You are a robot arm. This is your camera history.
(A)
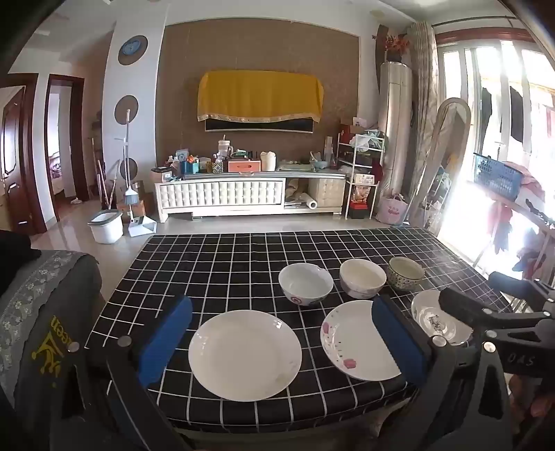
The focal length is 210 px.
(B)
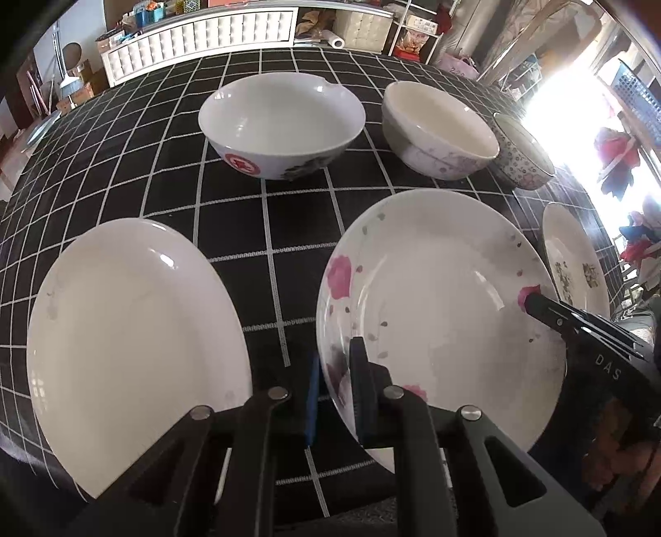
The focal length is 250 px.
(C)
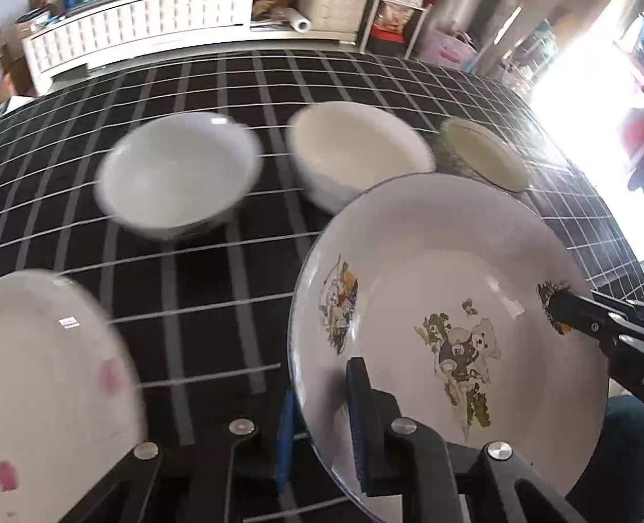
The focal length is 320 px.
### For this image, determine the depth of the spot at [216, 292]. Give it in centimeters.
The camera is 20.9 centimetres from the spot at [216, 292].

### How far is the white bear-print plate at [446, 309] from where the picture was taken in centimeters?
15.0 centimetres, roughly.

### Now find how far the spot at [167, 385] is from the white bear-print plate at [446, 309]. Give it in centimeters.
My estimate is 17.1 centimetres.

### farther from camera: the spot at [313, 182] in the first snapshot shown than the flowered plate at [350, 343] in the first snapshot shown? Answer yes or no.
yes

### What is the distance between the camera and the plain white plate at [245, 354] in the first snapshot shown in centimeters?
Roughly 31.5 centimetres from the viewpoint.

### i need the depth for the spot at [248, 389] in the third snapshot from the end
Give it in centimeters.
Around 25.0 centimetres.

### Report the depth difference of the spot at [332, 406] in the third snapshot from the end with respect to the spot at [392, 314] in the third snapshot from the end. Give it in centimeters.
Depth difference is 14.7 centimetres.

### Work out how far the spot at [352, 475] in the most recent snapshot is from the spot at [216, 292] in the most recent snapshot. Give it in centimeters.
It comes to 15.5 centimetres.

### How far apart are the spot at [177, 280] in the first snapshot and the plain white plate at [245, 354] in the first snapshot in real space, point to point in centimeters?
Best guess: 27.0 centimetres.

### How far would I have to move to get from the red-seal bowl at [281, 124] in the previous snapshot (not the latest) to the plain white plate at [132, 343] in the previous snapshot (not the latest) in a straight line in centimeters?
approx 19.4 centimetres

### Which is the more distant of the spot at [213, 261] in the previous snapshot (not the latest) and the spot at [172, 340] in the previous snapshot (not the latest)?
The spot at [213, 261] in the previous snapshot (not the latest), I'd say.

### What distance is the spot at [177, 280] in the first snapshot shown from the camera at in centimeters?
I'd say 47.8 centimetres.

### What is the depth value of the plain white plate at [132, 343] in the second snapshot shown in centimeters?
11.5 centimetres or so.

